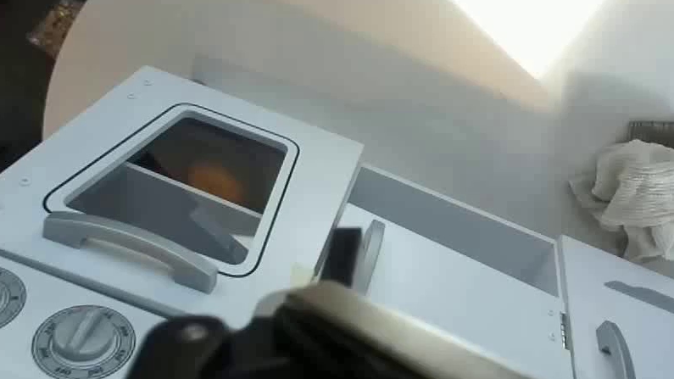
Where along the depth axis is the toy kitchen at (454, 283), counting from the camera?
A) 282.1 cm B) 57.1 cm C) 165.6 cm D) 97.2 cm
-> B
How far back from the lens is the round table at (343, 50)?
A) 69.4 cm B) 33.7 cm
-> A
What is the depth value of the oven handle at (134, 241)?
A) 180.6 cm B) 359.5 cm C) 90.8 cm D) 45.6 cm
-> D
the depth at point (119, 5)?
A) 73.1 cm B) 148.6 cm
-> A
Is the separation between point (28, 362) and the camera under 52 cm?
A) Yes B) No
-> A
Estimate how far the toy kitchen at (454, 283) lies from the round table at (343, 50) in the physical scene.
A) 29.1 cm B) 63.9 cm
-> A
